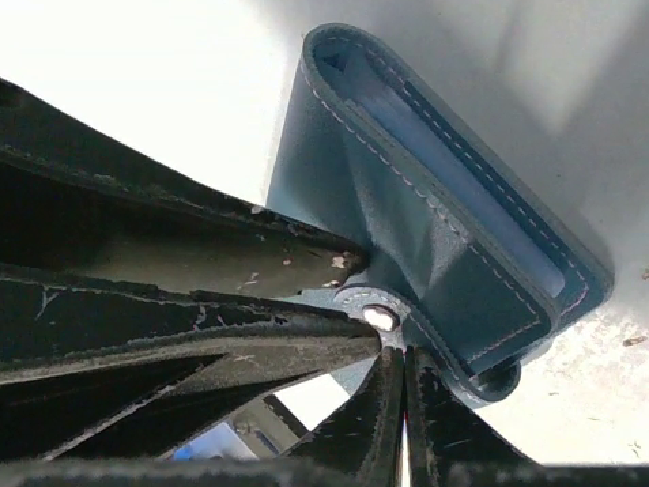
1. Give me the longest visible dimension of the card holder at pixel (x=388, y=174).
About 0.070 meters.
